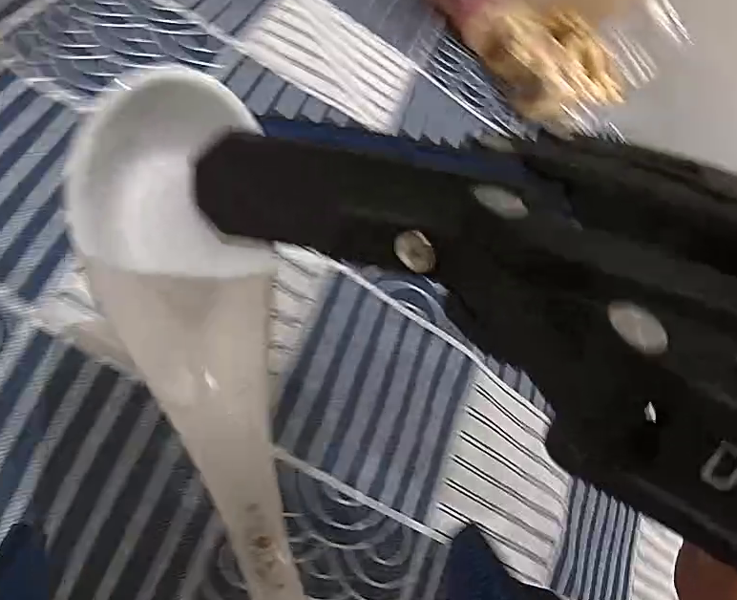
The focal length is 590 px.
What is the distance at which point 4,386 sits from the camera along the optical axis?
13.6 cm

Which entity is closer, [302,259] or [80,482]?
[80,482]

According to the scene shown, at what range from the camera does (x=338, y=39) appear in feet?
0.900

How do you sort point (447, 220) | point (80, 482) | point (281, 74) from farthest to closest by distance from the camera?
point (281, 74), point (80, 482), point (447, 220)

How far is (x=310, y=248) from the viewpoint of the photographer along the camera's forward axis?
0.092 metres

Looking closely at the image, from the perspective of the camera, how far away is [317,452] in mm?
186

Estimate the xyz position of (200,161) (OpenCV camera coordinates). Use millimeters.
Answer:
(-27, -23, 94)

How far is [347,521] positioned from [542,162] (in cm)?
13.2

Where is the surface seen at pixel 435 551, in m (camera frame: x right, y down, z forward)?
(0.027, 0.090, 0.201)

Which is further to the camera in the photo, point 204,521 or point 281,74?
point 281,74

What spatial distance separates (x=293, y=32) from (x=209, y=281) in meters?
0.200

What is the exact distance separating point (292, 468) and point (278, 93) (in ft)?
0.497

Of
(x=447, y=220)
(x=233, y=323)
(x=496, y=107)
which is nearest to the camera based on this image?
(x=447, y=220)

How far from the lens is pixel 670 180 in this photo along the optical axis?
103 millimetres

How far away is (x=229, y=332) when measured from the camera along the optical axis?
0.102m

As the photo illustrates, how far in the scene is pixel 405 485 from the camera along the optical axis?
0.665ft

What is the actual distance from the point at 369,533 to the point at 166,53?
0.195 metres

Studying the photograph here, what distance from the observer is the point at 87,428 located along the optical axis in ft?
0.480

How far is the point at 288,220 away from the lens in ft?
0.301

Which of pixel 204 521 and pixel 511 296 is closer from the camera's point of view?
pixel 511 296

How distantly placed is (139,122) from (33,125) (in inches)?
4.52

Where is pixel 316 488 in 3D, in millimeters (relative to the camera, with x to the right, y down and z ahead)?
(-16, 60, 182)

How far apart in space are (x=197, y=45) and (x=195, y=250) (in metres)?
0.162
